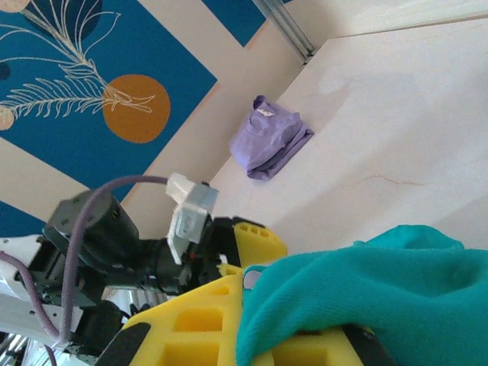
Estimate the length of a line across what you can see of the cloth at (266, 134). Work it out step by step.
Actual size ≈ 15.5 cm
Edge pixels: (239, 163), (289, 112)
Size in the image = sqrt((289 - 239)^2 + (163 - 112)^2) = 71 px
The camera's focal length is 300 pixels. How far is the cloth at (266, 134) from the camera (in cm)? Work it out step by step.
Distance from the camera = focal length * actual size / size in the image = 300 * 15.5 / 71 = 65.5 cm
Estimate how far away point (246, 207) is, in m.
0.595
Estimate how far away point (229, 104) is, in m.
0.802
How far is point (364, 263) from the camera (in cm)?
7.5
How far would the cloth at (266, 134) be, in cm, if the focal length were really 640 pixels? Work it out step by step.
Distance from the camera = focal length * actual size / size in the image = 640 * 15.5 / 71 = 139.7 cm
